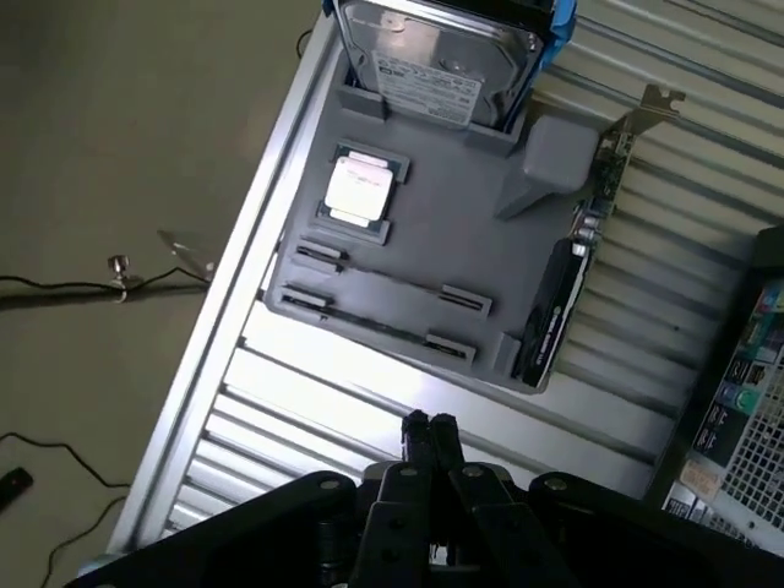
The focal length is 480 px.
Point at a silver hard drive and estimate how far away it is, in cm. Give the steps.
Pixel: (456, 67)
Opposite edges: (340, 32), (525, 89)
Size in pixels = sqrt((525 - 340)^2 + (89 - 32)^2) = 194 px
Physical size ≈ 10.2 cm
Depth = focal length * physical size / size in pixels = 480 * 10.2 / 194 = 25.2 cm
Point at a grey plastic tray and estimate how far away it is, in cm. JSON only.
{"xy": [376, 284], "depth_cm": 35.3}
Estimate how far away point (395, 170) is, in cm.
34.1
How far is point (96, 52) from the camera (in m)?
1.246
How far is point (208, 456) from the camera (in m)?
0.373
